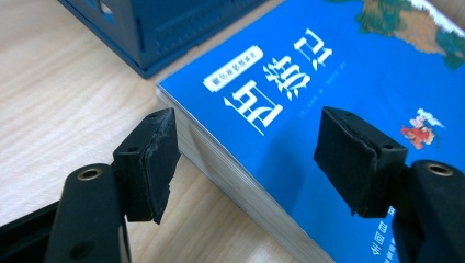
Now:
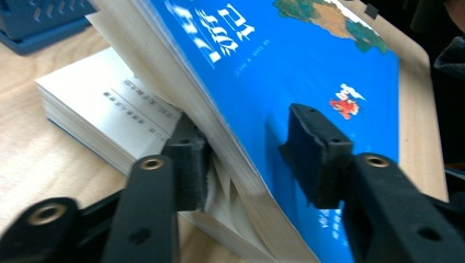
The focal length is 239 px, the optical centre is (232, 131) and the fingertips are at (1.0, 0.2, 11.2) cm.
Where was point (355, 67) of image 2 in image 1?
[441, 88]
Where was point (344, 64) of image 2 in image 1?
[427, 85]
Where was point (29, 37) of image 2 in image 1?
[151, 66]
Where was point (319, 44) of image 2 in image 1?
[400, 64]
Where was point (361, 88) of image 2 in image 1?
[441, 114]
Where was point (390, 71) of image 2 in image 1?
out of view
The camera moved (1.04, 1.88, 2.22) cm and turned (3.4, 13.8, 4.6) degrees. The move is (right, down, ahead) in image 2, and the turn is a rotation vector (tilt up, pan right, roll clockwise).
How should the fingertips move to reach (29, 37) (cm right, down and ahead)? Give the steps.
In image 1: (151, 66)
Lens distortion: small
Corrected for the turn = (151, 66) rotated by (-3.4, -13.8, -4.6) degrees = (76, 84)
Disparity in x = 76 - 29 = 47 px
Pixels from centre = 76 - 232 = -156 px
Depth = (focal length * move right - pixels from centre * move ahead) / disparity = (239 * 1.04 - (-156) * 2.22) / 47 = (248.56 - (-346.32)) / 47 = 594.88 / 47 = 12.7 cm
Right of the camera: about -10.9 cm
Down from the camera: about -5.1 cm
From the fingertips = (right, down, depth) - fingertips = (-10.9, -5.1, 12.7) - (1.0, 0.2, 11.2) = (-11.9, -5.3, 1.5) cm
If I closed now, would that point be between the fingertips? no
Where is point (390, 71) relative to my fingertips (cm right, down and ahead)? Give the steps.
In image 1: out of view, so can't triangulate
Depth: about 21.6 cm
Right of the camera: about 14.5 cm
Down from the camera: about -5.5 cm
From the fingertips = (right, down, depth) - fingertips = (14.5, -5.5, 21.6) - (1.0, 0.2, 11.2) = (13.5, -5.7, 10.4) cm
If I closed now, would that point be between the fingertips? no
